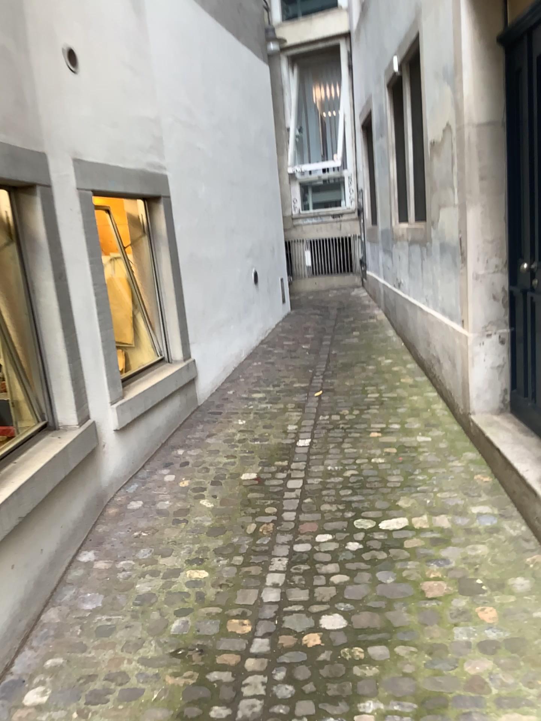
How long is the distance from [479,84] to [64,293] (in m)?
2.36

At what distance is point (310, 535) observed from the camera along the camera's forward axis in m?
2.77

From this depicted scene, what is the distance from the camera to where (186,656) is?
212cm

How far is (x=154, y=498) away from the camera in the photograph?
3213mm

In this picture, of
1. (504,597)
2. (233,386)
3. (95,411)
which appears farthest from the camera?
(233,386)

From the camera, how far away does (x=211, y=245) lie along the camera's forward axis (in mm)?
4930

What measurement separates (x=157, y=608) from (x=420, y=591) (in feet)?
3.39

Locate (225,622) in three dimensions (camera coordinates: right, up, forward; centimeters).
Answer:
(-17, -103, 227)

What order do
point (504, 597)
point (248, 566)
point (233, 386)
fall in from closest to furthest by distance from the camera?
point (504, 597) → point (248, 566) → point (233, 386)

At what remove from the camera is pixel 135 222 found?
4.14 meters

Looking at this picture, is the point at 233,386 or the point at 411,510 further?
the point at 233,386

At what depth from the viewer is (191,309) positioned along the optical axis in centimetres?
454

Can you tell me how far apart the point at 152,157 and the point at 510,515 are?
9.89ft

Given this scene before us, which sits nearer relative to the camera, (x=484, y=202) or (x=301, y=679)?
(x=301, y=679)

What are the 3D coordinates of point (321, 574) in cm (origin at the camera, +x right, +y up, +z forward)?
(22, -92, 249)

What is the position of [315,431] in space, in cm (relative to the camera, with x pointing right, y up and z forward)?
(30, -51, 388)

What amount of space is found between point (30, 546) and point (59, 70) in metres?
2.24

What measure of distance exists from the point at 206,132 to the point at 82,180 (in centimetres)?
211

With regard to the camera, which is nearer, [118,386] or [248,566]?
[248,566]

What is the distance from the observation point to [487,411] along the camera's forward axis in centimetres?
341

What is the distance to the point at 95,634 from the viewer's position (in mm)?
2277

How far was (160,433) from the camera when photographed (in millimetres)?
3893

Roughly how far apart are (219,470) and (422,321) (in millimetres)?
2055
